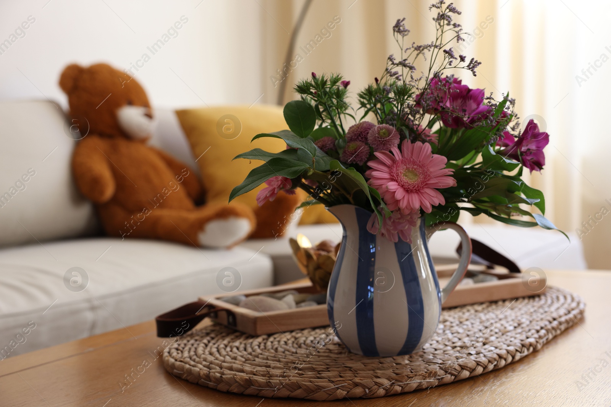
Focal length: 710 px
Q1. Please compare the woven rattan placemat @ (371, 375) and the yellow cushion @ (233, 141) and say which is nearer to the camera.
A1. the woven rattan placemat

Q2. How far does the camera sit from the brown teddy bear @ (140, 168)? (in inches) No need to be exact.
A2. 60 inches

Q3. What's the straight distance from the striped ceramic pitcher @ (387, 287) over to the wooden tray @ (319, 313)? (in inches) No need to be exact.
A3. 6 inches

Q4. Out of the striped ceramic pitcher @ (387, 287) and the wooden tray @ (319, 313), which one is the farther away?
A4. the wooden tray

Q5. point (597, 160) vs point (148, 293), which is further away
A5. point (597, 160)

